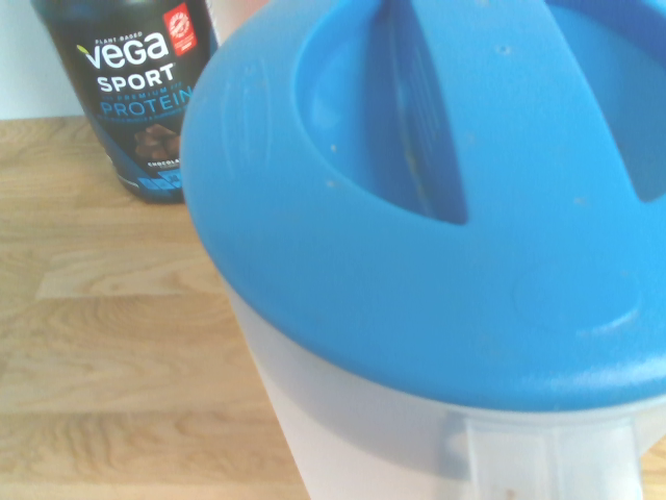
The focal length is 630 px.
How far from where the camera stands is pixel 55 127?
0.613 metres

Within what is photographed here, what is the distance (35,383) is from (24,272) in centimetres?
10.7

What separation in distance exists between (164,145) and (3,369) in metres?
0.196

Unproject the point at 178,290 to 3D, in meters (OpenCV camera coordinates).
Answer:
(-0.117, 0.034, 0.476)

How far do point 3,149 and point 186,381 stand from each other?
32.9 cm

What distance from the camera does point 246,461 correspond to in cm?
38.7

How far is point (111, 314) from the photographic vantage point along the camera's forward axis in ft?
1.523

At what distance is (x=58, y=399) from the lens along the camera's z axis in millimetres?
421

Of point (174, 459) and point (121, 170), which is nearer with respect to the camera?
point (174, 459)

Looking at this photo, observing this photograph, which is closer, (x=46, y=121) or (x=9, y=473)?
(x=9, y=473)

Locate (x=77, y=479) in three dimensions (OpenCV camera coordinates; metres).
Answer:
(-0.155, 0.142, 0.384)

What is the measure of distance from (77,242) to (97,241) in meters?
0.016

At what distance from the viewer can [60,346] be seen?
0.448 meters

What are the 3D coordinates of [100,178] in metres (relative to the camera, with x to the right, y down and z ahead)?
(-0.207, -0.058, 0.561)

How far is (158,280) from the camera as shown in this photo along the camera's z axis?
0.482 metres

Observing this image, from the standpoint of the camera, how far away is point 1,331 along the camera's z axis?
46.1 cm

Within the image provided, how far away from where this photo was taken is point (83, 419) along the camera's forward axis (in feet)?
1.346

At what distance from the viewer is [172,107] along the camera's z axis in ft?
1.542

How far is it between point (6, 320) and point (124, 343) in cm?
9.6

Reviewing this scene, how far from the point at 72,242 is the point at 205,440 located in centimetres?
21.5

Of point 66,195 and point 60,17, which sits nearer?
point 60,17
